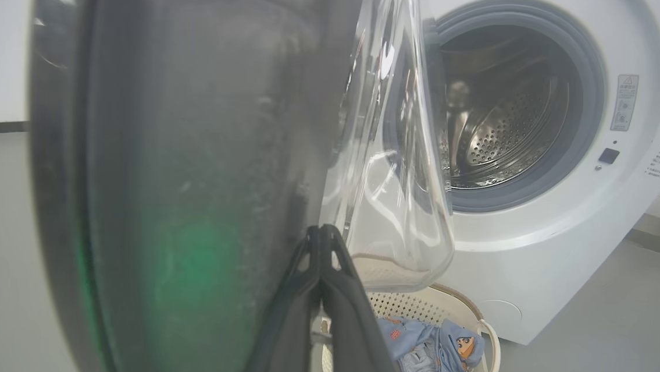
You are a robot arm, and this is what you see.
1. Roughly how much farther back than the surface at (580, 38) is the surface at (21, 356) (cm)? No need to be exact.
9
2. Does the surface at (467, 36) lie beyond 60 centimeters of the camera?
No.
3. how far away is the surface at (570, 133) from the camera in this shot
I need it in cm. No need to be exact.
43
